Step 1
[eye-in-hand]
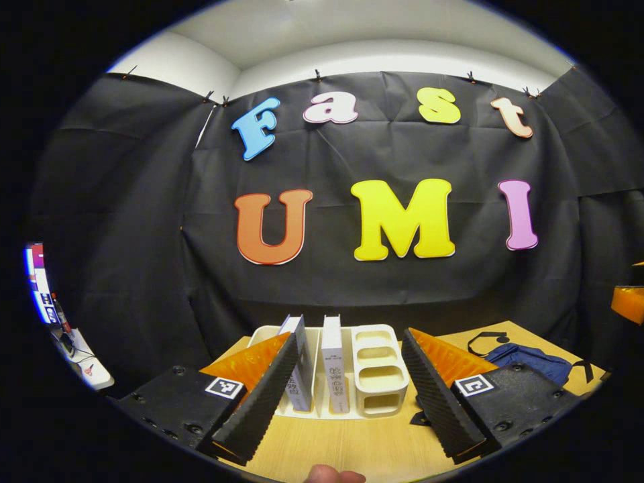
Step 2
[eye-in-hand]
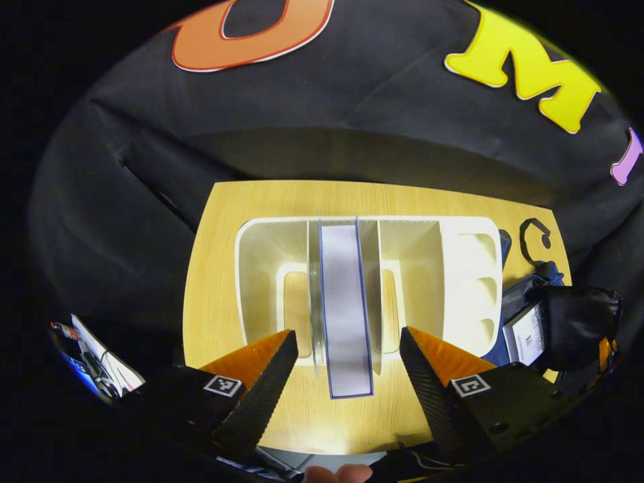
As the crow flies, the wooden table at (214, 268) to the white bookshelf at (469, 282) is 0.423 meters.
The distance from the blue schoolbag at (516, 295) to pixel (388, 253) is 0.318 meters.
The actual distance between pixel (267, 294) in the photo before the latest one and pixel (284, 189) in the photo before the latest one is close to 0.427 meters.
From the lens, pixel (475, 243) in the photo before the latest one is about 0.565 meters away.
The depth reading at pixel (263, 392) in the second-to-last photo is 0.068 meters.
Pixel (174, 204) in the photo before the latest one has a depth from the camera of 0.678 meters.
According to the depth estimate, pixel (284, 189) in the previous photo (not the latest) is 0.737 meters from the camera.
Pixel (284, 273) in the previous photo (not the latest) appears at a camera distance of 0.713 meters.
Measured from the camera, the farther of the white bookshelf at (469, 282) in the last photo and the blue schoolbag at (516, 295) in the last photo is the blue schoolbag.
